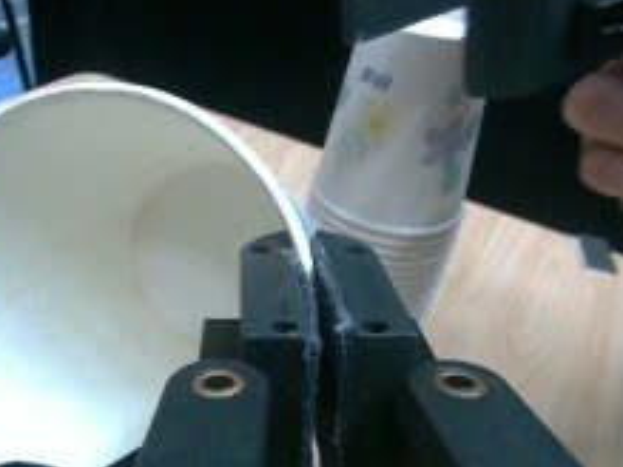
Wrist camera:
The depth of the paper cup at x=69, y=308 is 0.154 m.
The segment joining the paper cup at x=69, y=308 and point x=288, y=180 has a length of 0.354 m.
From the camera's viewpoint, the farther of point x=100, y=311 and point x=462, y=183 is point x=462, y=183.
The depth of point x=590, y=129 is 0.208 m.
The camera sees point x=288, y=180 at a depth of 0.500 m.
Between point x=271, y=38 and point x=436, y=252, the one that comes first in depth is point x=436, y=252.
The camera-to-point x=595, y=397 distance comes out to 0.354 m.
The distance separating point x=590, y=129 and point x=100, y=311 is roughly 0.162 m.
